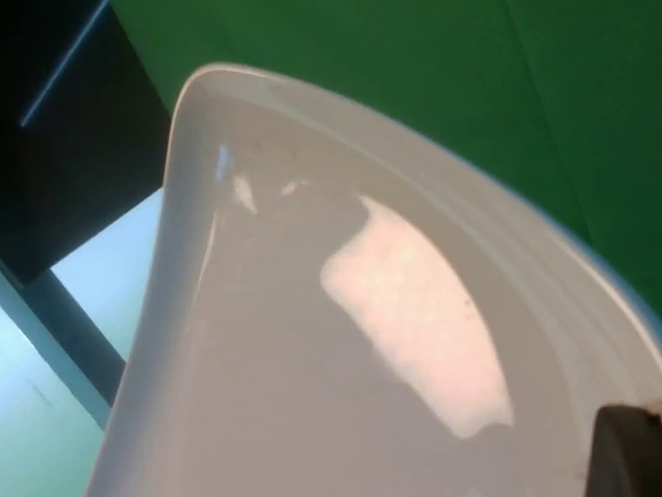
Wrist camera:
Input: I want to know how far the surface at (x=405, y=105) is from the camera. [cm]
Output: 38 cm
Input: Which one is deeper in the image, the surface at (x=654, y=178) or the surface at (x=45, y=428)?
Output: The surface at (x=45, y=428)
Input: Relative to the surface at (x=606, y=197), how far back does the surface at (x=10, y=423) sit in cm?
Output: 136 cm
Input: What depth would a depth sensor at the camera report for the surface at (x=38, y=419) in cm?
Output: 168 cm
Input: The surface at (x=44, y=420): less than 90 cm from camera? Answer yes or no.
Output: No
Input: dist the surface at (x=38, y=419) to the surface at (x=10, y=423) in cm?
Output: 6 cm
